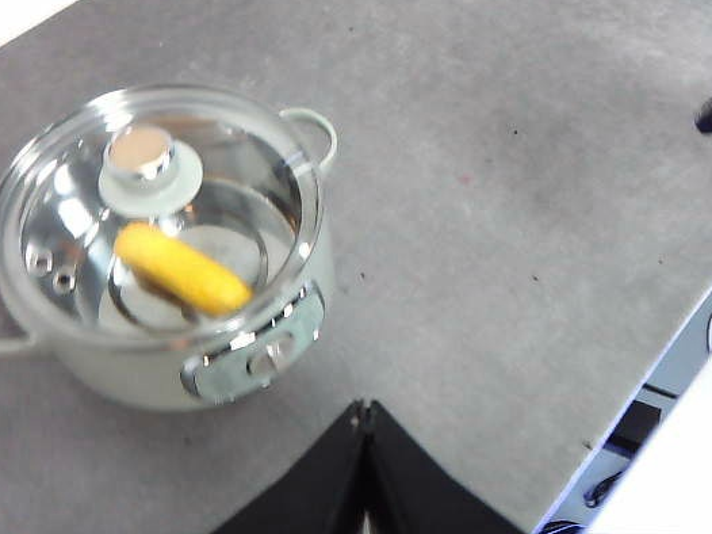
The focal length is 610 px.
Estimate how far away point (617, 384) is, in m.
0.544
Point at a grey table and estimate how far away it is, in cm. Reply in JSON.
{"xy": [529, 243], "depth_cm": 61.4}
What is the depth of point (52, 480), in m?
0.498
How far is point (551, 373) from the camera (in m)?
0.549
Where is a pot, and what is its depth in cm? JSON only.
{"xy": [125, 372], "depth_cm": 43.5}
